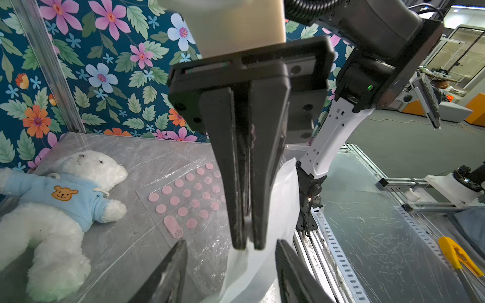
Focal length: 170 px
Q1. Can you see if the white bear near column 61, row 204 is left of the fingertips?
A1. yes

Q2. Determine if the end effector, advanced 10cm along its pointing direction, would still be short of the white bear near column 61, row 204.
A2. yes

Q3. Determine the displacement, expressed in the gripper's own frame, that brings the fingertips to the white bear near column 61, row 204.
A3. left by 33.9cm, then down by 14.8cm, then forward by 19.1cm

